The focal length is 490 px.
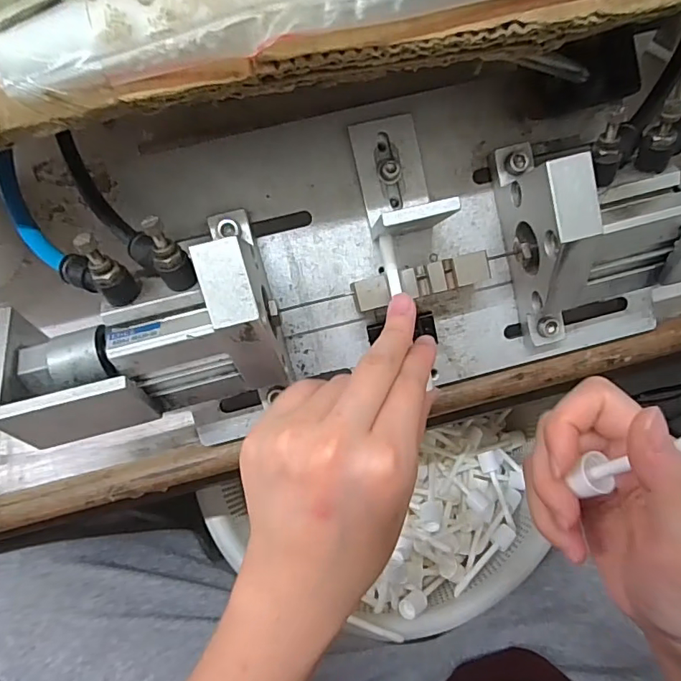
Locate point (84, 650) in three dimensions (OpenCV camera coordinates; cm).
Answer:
(-17.3, 21.2, 33.9)

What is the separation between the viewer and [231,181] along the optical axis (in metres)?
0.276

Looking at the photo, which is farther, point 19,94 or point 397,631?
point 397,631

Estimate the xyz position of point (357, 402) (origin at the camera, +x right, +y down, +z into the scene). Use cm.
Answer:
(0.7, 2.5, 19.4)

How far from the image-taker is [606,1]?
18.6cm

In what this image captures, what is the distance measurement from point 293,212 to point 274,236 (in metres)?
0.017

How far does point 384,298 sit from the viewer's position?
24.9cm

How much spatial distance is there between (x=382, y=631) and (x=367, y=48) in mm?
430

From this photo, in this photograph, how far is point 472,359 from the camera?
0.286 m

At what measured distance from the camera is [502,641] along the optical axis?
1.253ft

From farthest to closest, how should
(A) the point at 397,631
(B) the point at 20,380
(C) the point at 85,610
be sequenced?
1. (A) the point at 397,631
2. (C) the point at 85,610
3. (B) the point at 20,380

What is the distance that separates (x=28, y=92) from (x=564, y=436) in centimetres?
23.9

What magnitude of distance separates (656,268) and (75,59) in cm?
26.4

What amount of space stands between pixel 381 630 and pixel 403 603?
30 mm

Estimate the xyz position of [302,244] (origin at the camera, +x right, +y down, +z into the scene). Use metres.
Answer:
(-0.020, -0.052, 0.279)

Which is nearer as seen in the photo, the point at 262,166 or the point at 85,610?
the point at 262,166

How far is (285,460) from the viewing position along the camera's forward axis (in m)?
0.188

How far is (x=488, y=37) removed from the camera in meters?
0.186

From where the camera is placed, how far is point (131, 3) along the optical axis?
0.178 metres

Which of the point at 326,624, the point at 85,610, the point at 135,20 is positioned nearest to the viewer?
the point at 135,20

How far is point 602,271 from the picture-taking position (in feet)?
0.785

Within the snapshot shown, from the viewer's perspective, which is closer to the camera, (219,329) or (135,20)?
(135,20)

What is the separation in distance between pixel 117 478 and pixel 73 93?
0.203 metres
